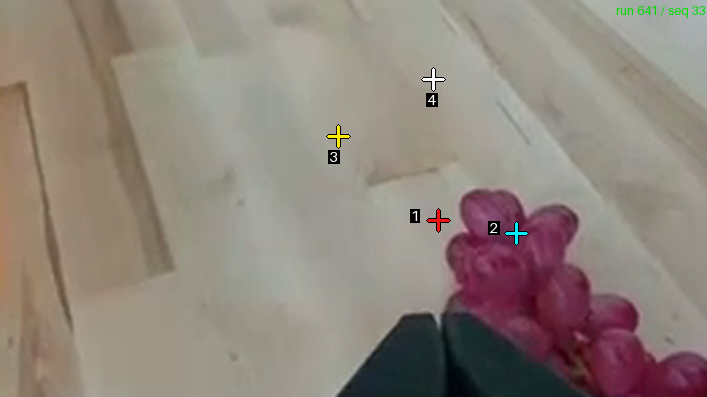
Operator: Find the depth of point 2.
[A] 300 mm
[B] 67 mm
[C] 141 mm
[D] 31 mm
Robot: [A] 300 mm
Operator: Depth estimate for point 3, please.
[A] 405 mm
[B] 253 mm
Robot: [A] 405 mm
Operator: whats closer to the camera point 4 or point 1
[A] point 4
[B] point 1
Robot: [B] point 1
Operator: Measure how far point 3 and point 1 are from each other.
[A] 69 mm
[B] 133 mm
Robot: [A] 69 mm
